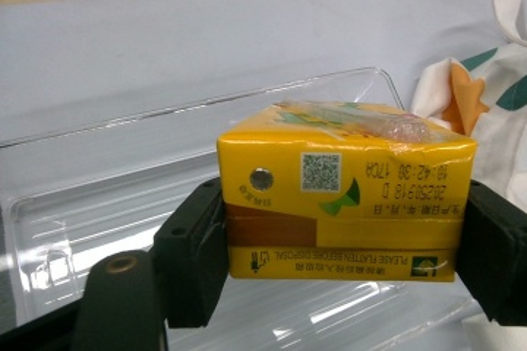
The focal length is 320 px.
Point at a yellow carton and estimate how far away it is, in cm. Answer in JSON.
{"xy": [344, 198], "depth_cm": 7.9}
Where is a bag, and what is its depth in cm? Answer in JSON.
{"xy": [526, 97], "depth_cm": 22.1}
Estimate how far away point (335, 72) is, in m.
0.294
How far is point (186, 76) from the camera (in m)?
0.260
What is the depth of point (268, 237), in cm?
8.4
